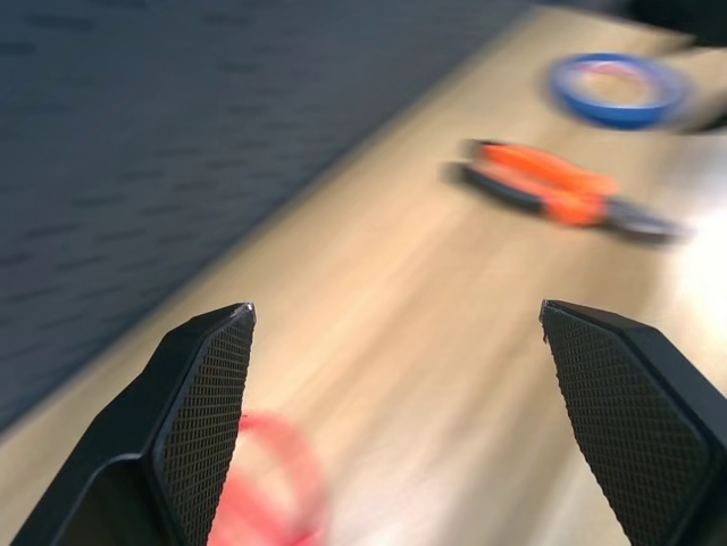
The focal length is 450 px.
Operator: Range to the spot at pixel (170, 316)? A rough figure will do. Tell me briefly.
Robot: Somewhere near 27 cm.
Operator: Quick sanity check: the spot at pixel (650, 140) more than 50 cm out from the camera?
Robot: no
Operator: Which is the far one, the spot at pixel (500, 149) or the spot at pixel (293, 529)? Tell me briefly.
Robot: I'd go with the spot at pixel (500, 149).
Operator: Could you estimate how far the spot at pixel (489, 333) is from the camera? A rough figure will do. Tell me briefly.
Robot: Maybe 26 cm.
Operator: If you stretched a string from the spot at pixel (142, 341) straight to the spot at pixel (489, 333), how long would it be? A rough figure will do. Tell me briefly.
Robot: Somewhere around 20 cm.
Operator: For the log: distance between the spot at pixel (293, 529) and the spot at pixel (650, 140)? A rough figure will do. Tell me briefly.
Robot: Estimated: 38 cm.
Operator: Is the spot at pixel (142, 341) nearer to the camera than the spot at pixel (602, 67), or the other way round? Tell me briefly.
Robot: The spot at pixel (142, 341), I think.
Operator: Distance, the spot at pixel (602, 67) to the spot at pixel (500, 149)? A rough figure will do. Tell me briefly.
Robot: Best guess: 18 cm.
